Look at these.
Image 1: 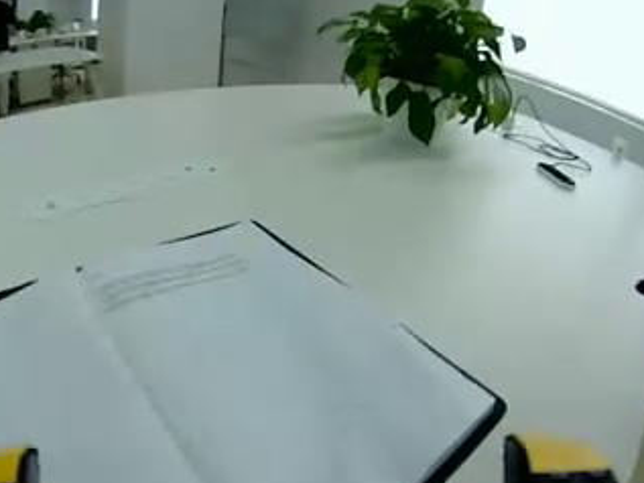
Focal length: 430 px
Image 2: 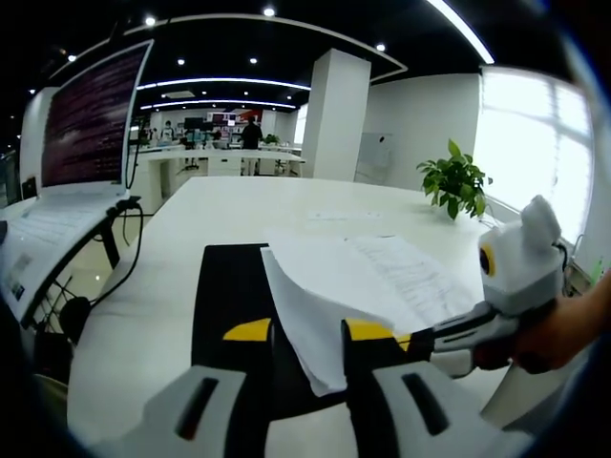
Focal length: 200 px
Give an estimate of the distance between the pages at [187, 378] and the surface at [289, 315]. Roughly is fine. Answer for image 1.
About 10 cm apart.

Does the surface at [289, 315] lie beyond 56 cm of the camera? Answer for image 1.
No.

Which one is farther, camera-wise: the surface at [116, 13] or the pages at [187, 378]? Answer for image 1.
The surface at [116, 13] lies farther out.

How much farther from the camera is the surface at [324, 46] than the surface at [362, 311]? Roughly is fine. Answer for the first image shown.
The gap is 255 cm.

